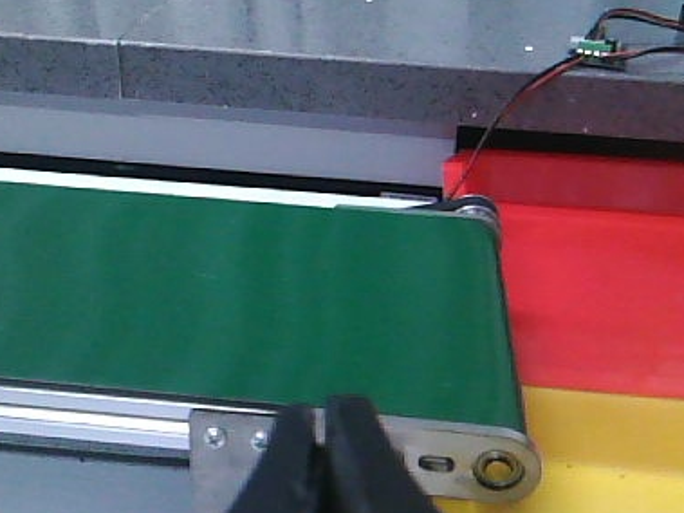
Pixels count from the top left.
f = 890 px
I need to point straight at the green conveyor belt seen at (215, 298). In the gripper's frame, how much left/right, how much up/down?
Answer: left 4.4 centimetres, then down 7.8 centimetres
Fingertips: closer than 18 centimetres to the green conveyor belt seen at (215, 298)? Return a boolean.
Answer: false
